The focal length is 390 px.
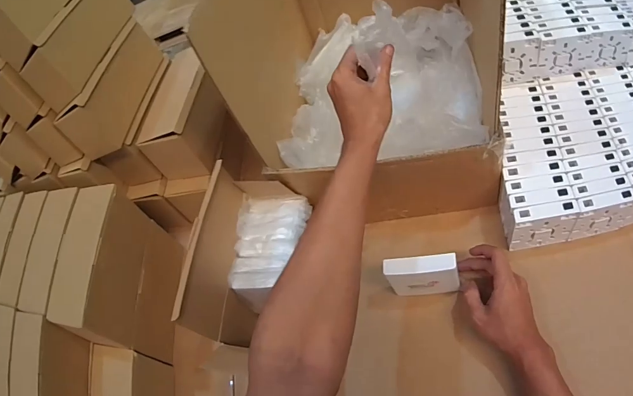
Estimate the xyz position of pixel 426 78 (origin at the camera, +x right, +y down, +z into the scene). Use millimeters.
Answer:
(168, -184, 566)

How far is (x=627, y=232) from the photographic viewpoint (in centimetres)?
43.2

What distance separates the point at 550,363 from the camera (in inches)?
13.88

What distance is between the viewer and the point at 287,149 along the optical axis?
0.517 metres

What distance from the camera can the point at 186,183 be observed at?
63.0 centimetres

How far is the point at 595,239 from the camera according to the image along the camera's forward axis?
1.480 ft

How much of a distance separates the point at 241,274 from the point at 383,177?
0.225m

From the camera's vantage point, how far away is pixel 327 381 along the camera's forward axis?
0.311m

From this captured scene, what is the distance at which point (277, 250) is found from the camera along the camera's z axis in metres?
0.503

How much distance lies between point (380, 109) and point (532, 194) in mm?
220

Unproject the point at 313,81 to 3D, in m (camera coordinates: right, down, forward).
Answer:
(-0.007, -0.171, 0.563)

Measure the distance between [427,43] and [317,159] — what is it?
0.791 ft

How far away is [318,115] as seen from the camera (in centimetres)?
53.4

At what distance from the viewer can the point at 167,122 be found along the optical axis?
540 millimetres

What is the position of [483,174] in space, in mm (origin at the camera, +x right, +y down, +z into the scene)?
(211, -26, 462)
